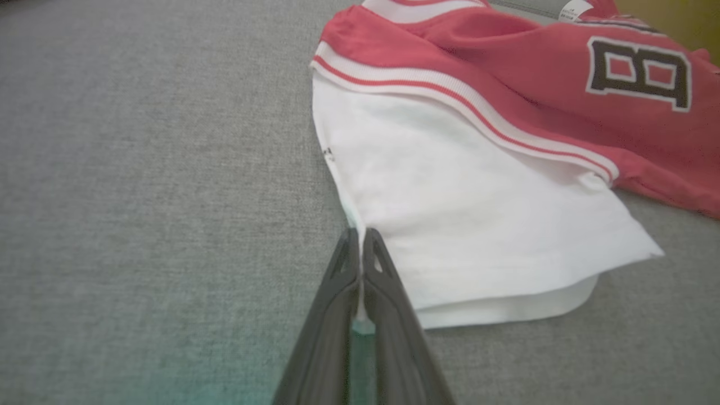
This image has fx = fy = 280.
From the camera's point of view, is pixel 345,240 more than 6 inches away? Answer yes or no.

No

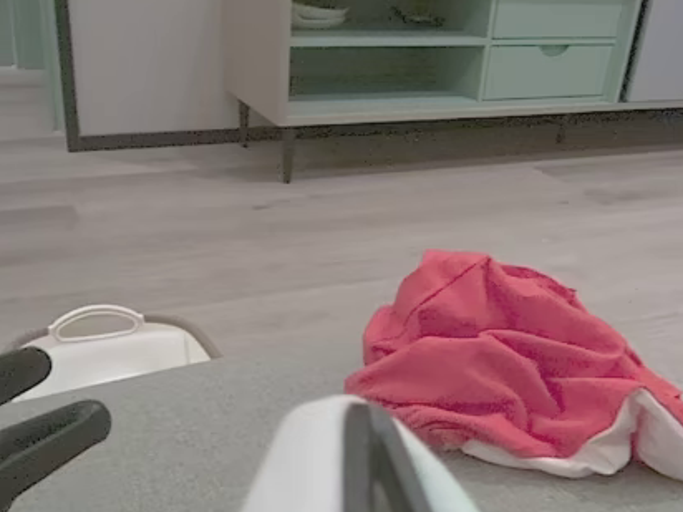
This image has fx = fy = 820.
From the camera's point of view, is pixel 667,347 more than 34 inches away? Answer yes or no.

Yes

